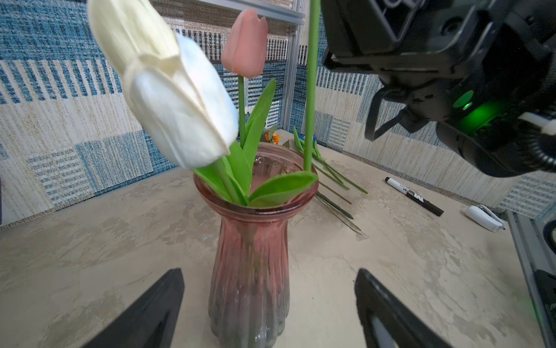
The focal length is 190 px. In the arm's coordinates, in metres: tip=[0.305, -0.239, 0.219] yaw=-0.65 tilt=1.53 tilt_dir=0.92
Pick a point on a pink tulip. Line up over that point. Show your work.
Pink tulip: pixel (245, 44)
Going straight down, the gripper lands: below the picture
Gap right in the picture ≈ -0.024 m
Gap up in the picture ≈ 0.111 m
Picture right, in the arm's axes = (cos(yaw), sin(yaw)) = (cos(-0.65), sin(-0.65)) = (0.796, -0.605)
Picture up, in the arm's axes = (-sin(yaw), cos(yaw)) = (0.605, 0.796)
Move = gap right * picture right + gap up * picture up = -0.024 * (0.796, -0.605) + 0.111 * (0.605, 0.796) = (0.048, 0.103) m
New position = tip + move = (0.305, -0.239) + (0.048, 0.103) = (0.353, -0.136) m
Distance to move = sqrt(0.048^2 + 0.103^2) = 0.114 m
Lined up to begin with (within 0.02 m)? 0.114 >= 0.02, so no
